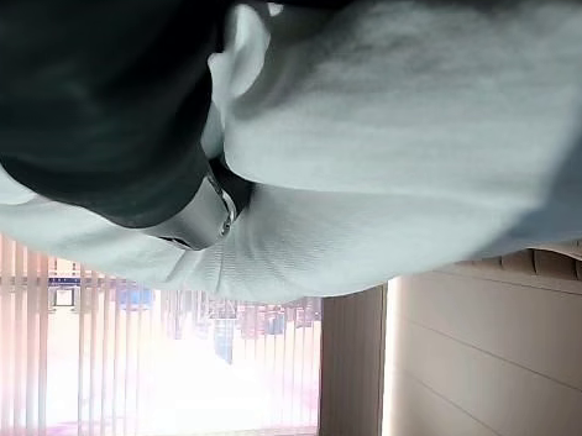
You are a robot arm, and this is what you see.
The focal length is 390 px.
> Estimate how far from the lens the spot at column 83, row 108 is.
7 centimeters
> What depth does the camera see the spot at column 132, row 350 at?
177 centimeters
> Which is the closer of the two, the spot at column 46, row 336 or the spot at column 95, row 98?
the spot at column 95, row 98
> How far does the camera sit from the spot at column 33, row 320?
161 centimeters
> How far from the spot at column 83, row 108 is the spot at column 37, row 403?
209 centimeters
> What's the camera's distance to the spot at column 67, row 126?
7 centimeters
